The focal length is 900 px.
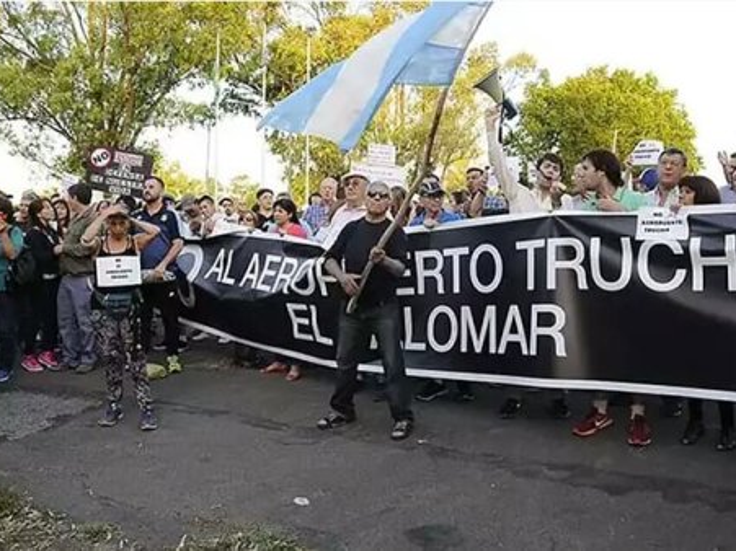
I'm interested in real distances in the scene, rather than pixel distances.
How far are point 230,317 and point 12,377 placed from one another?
2.05 metres

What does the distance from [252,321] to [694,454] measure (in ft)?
13.8

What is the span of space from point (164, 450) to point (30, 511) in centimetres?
120

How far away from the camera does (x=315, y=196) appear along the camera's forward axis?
10498mm

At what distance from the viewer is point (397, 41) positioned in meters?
5.29

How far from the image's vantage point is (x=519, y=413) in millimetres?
6585

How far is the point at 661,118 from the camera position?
2077 inches

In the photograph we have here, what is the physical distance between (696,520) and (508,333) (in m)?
2.06

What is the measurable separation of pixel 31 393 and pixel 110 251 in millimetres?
1820

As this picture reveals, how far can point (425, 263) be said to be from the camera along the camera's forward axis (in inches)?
270

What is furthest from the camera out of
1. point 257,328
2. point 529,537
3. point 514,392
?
point 257,328

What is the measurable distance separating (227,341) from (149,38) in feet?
62.7

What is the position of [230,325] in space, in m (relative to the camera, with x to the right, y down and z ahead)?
(-1.30, 0.47, 8.52)

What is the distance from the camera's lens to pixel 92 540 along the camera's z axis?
4442 mm

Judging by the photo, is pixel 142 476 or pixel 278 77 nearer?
pixel 142 476

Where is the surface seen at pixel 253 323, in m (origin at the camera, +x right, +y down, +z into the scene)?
(-1.05, 0.44, 8.26)

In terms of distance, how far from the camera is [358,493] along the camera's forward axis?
500 centimetres

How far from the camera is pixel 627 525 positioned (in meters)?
4.38

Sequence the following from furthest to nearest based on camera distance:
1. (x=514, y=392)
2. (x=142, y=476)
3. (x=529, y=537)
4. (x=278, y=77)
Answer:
(x=278, y=77) → (x=514, y=392) → (x=142, y=476) → (x=529, y=537)

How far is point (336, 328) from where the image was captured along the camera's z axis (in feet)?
24.5

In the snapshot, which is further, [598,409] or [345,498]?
[598,409]

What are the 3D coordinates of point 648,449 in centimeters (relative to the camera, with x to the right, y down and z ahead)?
(174, 108, 556)

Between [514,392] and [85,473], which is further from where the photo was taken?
[514,392]
